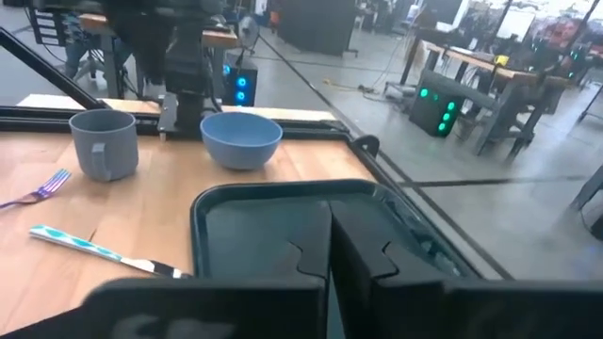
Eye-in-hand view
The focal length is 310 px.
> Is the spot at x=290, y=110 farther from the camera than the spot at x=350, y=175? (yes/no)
yes
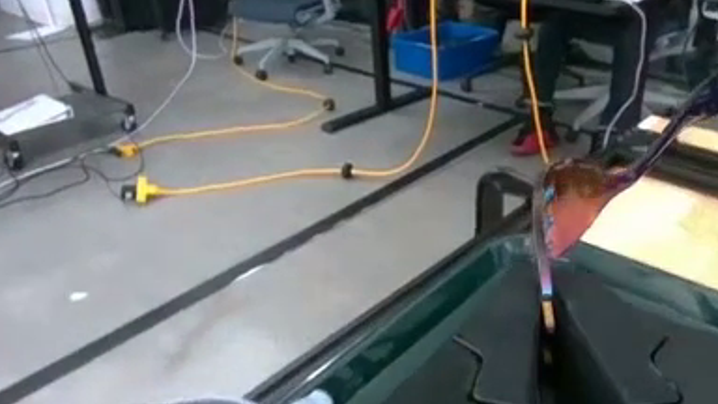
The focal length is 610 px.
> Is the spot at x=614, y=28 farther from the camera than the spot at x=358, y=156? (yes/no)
no
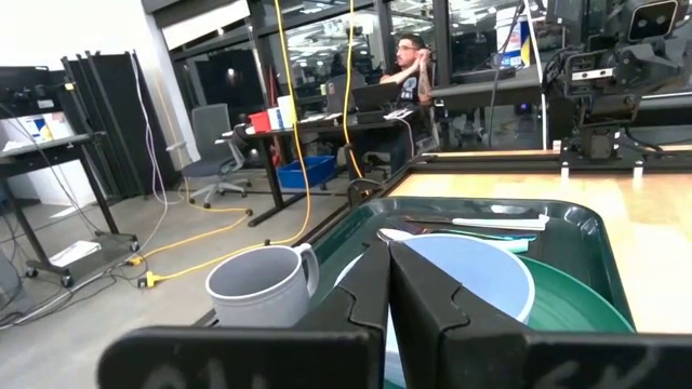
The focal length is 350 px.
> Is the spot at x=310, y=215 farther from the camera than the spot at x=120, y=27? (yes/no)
no
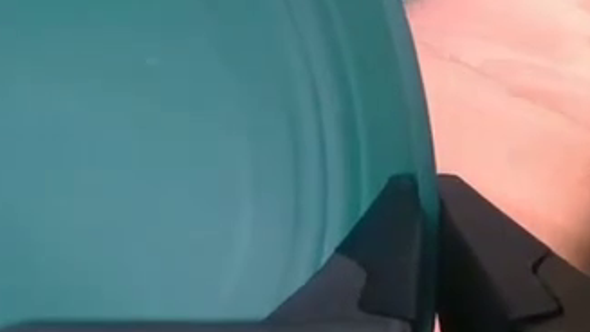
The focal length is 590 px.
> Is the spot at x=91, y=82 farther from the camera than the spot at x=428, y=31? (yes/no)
no
